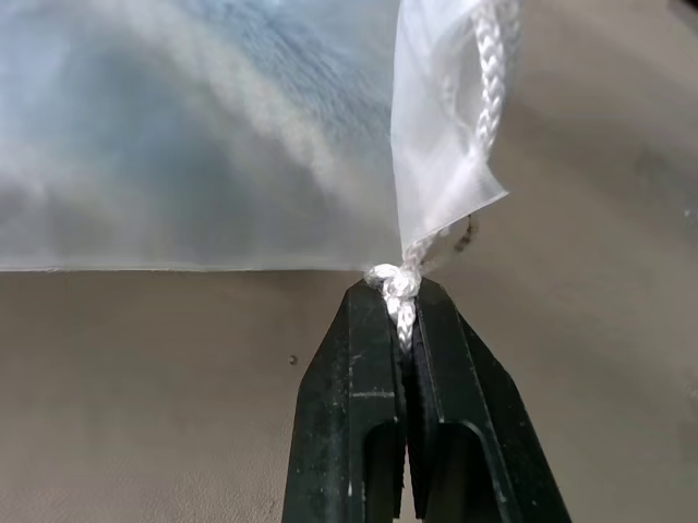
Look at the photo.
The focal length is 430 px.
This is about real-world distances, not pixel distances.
Operator: Could you work out the distance between the point at (425, 315) and the point at (492, 381)?
Robot: 1.6 cm
Operator: Need depth of the point at (333, 380) from the camera.
[a] 6.5 cm [b] 10.5 cm [c] 4.1 cm
Robot: [a] 6.5 cm
Operator: How far away does the point at (336, 409) sit from the point where this was shot?
[a] 6.1 cm [b] 2.8 cm
Robot: [a] 6.1 cm
Operator: how far away is the point at (333, 380) from the point at (681, 423)
[a] 13.9 cm [b] 6.7 cm [c] 3.2 cm
Robot: [a] 13.9 cm
Operator: Based on this photo, what's the distance between the point at (336, 409) and the point at (557, 288)?
[a] 6.4 cm [b] 12.0 cm
Robot: [b] 12.0 cm
Operator: Quick one: depth of the point at (323, 426)?
[a] 2.8 cm [b] 6.0 cm
Robot: [b] 6.0 cm
Operator: From the camera, how far is the point at (425, 315)?
[a] 4.1 cm [b] 2.3 cm [c] 1.3 cm [d] 7.4 cm
Robot: [d] 7.4 cm
Operator: What depth does the camera see the point at (557, 288) at?
[a] 15.4 cm [b] 8.5 cm
Robot: [a] 15.4 cm
